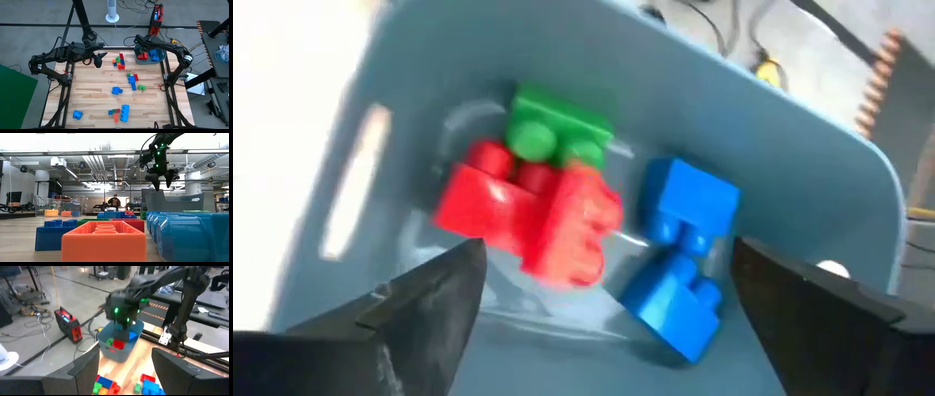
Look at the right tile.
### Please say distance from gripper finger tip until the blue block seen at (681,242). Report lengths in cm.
~16.6 centimetres.

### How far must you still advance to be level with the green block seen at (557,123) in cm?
~12.5 centimetres.

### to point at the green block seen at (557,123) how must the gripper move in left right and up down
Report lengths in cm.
2.6 centimetres to the left / 1.9 centimetres up.

